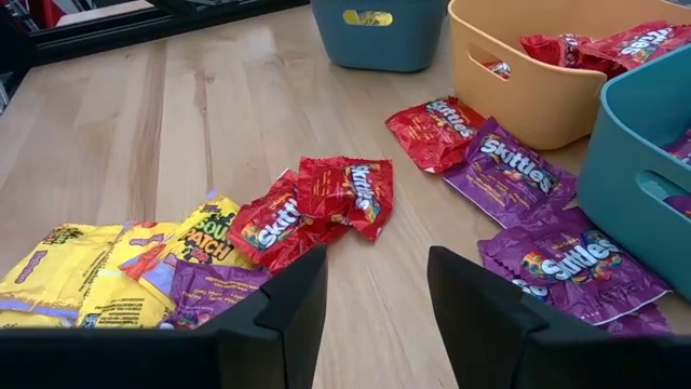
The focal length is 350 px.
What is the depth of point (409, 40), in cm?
32.3
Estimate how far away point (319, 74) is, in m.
0.386
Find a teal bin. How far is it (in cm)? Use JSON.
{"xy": [380, 32], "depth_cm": 33.8}
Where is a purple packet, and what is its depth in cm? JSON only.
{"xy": [507, 179], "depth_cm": 24.6}
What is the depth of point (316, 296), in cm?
8.3
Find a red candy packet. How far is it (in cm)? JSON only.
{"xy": [435, 128], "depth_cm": 29.1}
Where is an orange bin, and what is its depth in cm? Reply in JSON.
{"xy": [543, 103], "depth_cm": 23.6}
